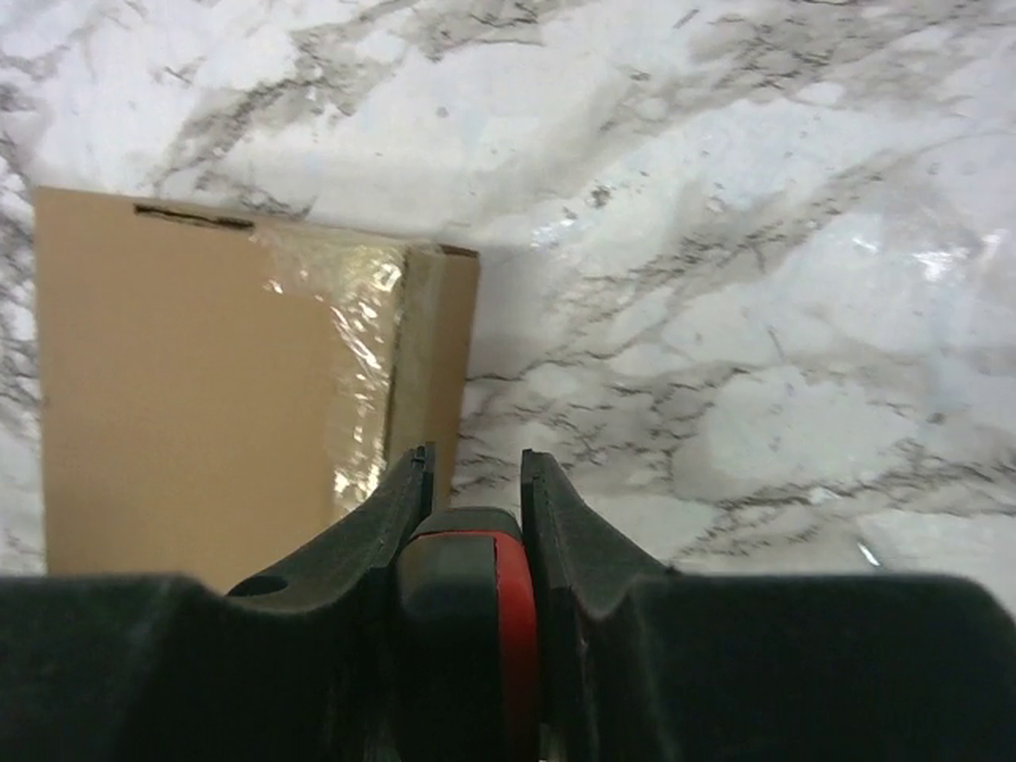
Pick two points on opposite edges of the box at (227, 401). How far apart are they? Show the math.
Actual span: about 18.6 cm
Opposite edges: (42, 379), (457, 429)
Apparent span = sqrt((457 - 42)^2 + (429 - 379)^2) = 418 px
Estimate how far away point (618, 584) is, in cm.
7.2
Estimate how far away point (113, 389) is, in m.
0.260
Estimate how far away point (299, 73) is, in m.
0.272
